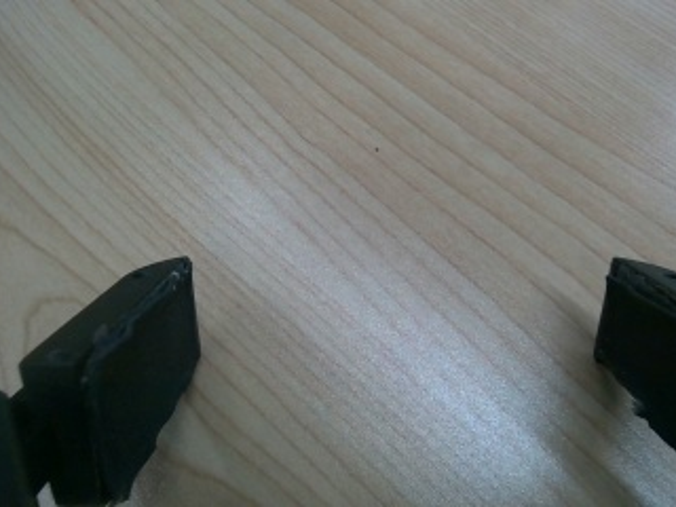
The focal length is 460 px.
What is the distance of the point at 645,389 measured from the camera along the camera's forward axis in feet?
0.23

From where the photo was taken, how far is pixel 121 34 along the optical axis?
0.503 feet

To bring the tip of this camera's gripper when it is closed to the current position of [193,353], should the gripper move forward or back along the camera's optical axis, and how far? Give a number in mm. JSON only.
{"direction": "back", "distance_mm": 17}

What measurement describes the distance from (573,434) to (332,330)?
0.05 meters

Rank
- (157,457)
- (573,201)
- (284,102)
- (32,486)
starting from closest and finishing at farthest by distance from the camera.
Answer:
(32,486) < (157,457) < (573,201) < (284,102)

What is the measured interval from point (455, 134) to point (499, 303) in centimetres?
5.1

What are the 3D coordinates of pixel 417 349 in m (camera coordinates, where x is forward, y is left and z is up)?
(0.100, -0.017, -0.021)

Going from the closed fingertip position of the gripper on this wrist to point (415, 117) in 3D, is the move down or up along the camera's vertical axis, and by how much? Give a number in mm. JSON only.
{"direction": "up", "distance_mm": 46}

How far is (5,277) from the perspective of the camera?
0.11 meters

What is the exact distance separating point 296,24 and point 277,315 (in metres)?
0.10

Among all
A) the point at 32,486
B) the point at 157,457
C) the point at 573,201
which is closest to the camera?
the point at 32,486

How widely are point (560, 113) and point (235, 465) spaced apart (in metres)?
0.12

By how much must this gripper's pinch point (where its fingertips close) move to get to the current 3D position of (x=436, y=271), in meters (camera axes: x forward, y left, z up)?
(-0.003, -0.010, 0.002)

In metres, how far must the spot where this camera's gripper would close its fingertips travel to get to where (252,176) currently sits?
0.05

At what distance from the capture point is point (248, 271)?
4.36 inches

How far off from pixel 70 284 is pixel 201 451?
0.170 feet

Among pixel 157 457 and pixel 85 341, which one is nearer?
pixel 85 341

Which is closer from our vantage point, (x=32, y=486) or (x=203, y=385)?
(x=32, y=486)

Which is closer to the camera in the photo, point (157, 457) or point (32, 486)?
point (32, 486)

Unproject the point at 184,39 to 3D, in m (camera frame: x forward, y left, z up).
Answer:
(0.151, 0.050, 0.070)

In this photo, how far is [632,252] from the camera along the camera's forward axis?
0.11 meters

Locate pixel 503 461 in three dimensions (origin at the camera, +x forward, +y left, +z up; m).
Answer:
(0.089, -0.033, -0.041)

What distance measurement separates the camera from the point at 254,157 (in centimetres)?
12.7

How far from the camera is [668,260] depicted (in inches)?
4.22

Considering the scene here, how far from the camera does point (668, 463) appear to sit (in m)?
0.09

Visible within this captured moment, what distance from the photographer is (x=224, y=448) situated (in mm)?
93

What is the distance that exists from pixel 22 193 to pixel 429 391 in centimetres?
11.6
